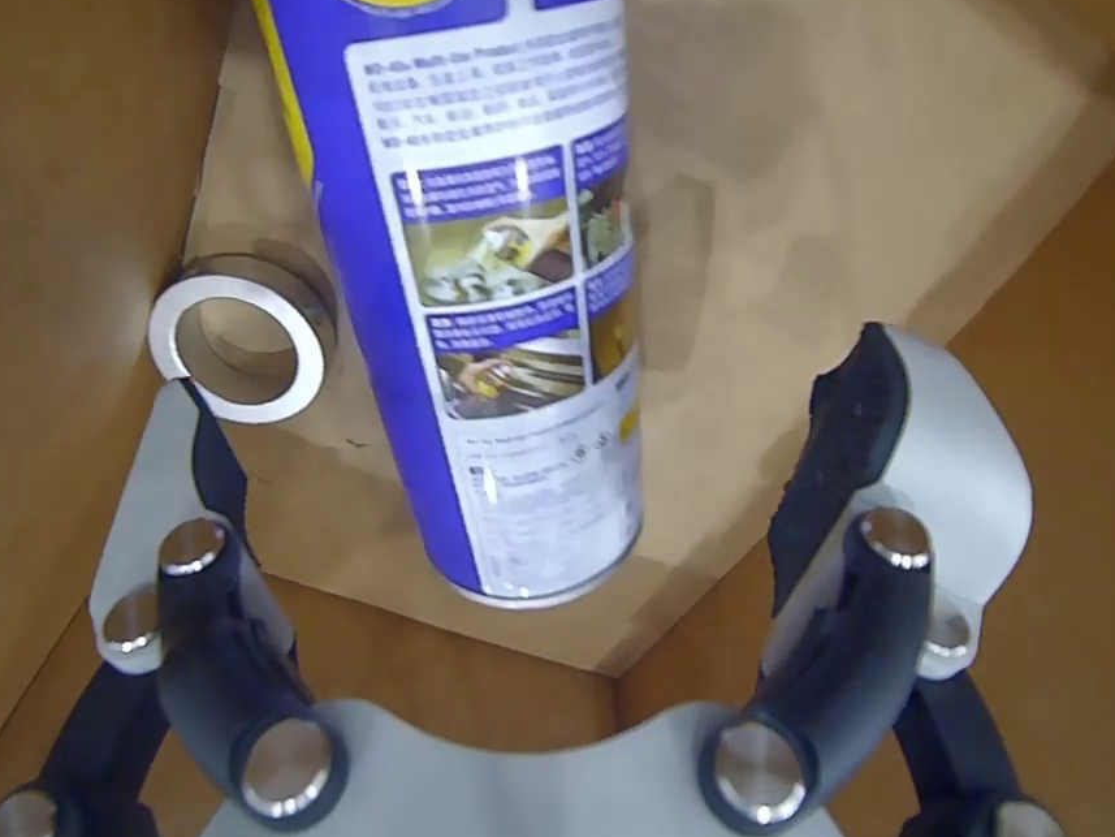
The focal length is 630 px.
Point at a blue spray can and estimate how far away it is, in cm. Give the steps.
Pixel: (466, 198)
Edges: (294, 149), (628, 133)
Apparent size = sqrt((628 - 294)^2 + (149 - 133)^2) = 334 px
Actual size ≈ 5.9 cm
Depth = focal length * actual size / apparent size = 630 * 5.9 / 334 = 11.1 cm
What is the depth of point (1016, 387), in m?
0.17
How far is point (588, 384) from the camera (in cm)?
12.8
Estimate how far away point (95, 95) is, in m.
0.10
